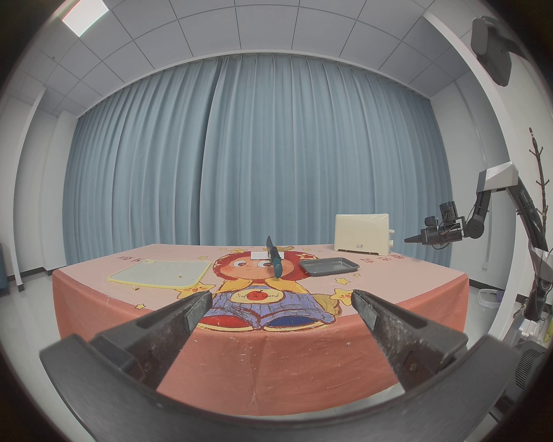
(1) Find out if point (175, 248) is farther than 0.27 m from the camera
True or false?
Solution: True.
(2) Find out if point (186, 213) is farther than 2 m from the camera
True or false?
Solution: False.
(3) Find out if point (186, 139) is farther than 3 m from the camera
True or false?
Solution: False.
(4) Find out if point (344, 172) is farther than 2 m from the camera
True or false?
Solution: False.
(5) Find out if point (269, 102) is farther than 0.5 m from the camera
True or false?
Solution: True.
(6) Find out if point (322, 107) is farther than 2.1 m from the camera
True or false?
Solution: False.
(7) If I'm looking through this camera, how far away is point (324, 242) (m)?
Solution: 1.26
